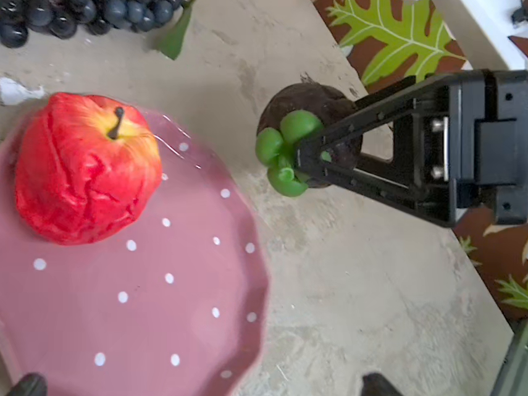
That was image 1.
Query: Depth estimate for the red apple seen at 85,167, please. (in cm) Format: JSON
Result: {"value_cm": 18.8}
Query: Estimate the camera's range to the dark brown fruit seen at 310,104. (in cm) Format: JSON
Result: {"value_cm": 23.9}
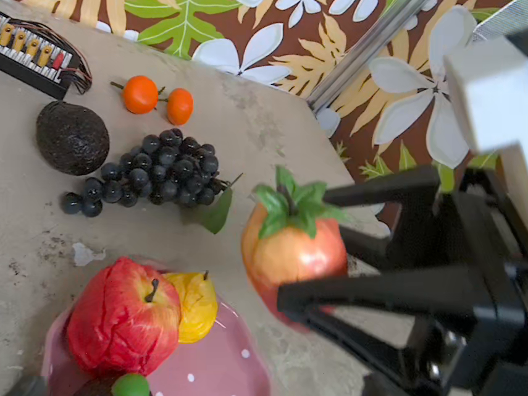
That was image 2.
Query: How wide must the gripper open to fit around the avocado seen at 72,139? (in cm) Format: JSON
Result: {"value_cm": 6.5}
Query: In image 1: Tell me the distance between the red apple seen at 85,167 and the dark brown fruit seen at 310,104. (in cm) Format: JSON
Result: {"value_cm": 13.0}
